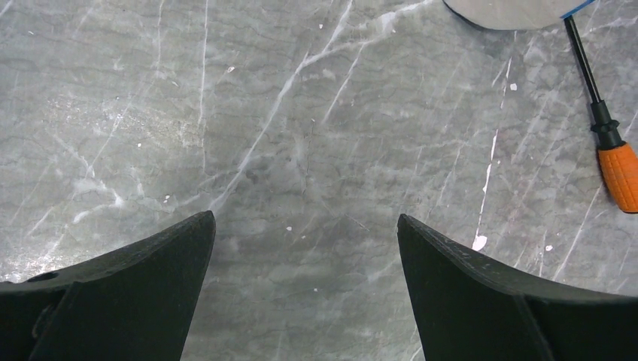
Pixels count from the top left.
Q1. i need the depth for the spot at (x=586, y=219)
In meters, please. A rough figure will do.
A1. About 0.30 m.

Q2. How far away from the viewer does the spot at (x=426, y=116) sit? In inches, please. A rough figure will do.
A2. Looks like 9 in.

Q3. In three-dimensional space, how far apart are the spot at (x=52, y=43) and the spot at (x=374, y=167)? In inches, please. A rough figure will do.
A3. Roughly 7 in in a straight line.

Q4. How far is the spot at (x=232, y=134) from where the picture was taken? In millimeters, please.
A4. It's about 186 mm away.

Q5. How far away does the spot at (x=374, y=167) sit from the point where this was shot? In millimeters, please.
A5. I'd estimate 218 mm.

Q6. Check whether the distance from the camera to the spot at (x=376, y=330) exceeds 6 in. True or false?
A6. true

